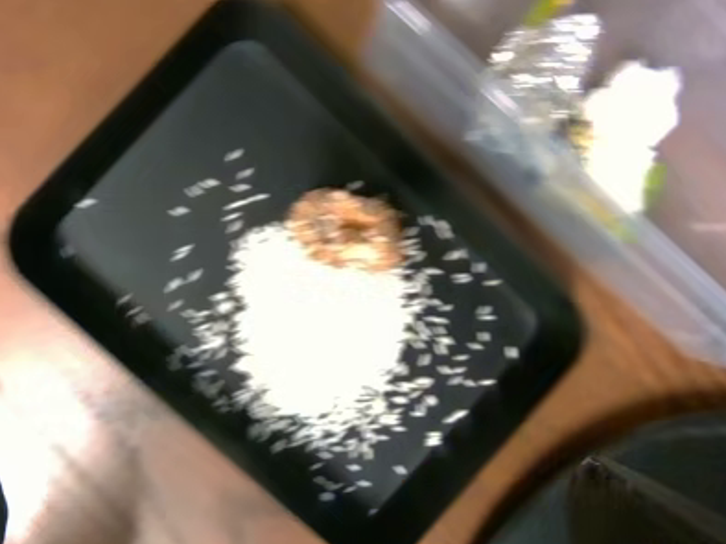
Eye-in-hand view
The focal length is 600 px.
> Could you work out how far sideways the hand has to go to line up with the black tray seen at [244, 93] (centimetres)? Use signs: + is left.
+2.5
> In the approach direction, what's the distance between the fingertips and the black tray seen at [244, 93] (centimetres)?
27.7
